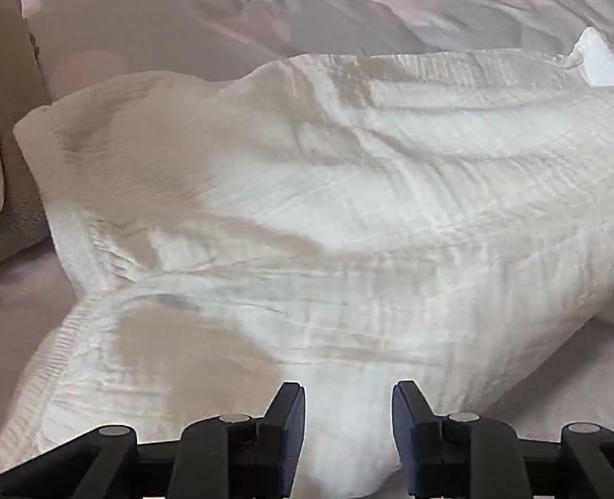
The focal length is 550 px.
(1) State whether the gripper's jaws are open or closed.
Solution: Open
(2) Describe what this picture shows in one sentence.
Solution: A white, crinkled piece of fabric lies on a pale bedsheet-like cloth with pinkish patches, with a black two-fingered gripper reaching in from the bottom.
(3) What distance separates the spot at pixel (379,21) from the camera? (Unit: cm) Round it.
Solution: 46
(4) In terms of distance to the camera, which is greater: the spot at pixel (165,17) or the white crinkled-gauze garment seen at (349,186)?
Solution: spot at pixel (165,17)
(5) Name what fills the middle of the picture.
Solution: White crinkled fabric
